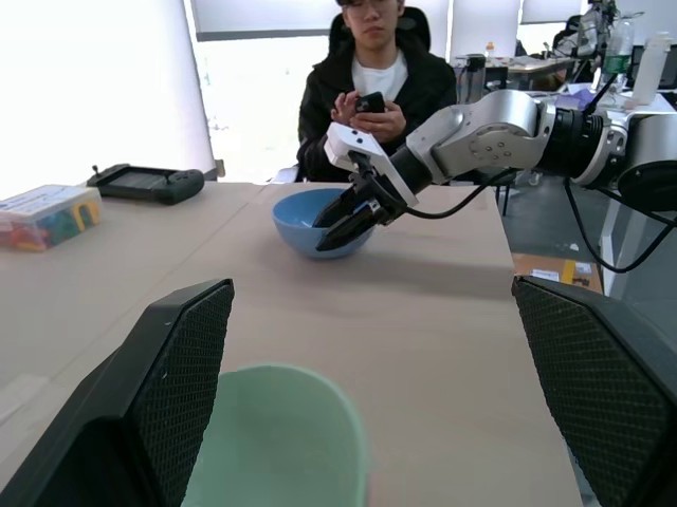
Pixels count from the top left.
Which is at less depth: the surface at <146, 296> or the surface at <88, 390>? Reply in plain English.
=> The surface at <88, 390> is the nearer one.
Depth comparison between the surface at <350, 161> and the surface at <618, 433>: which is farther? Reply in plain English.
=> Looks like the surface at <350, 161>.
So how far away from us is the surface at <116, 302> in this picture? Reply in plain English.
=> It's about 0.432 m away.
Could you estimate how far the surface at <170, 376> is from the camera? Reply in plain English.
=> About 0.067 m.
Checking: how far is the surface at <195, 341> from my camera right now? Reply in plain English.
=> Depth: 0.078 m.
